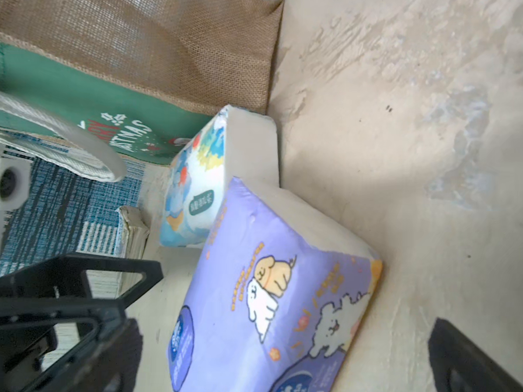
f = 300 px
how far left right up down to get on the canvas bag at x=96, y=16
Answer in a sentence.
Translate 15.6 cm left and 8.5 cm up.
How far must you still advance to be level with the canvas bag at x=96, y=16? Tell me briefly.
About 20.2 cm.
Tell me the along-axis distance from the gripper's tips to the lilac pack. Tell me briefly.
Roughly 3.7 cm ahead of the tips.
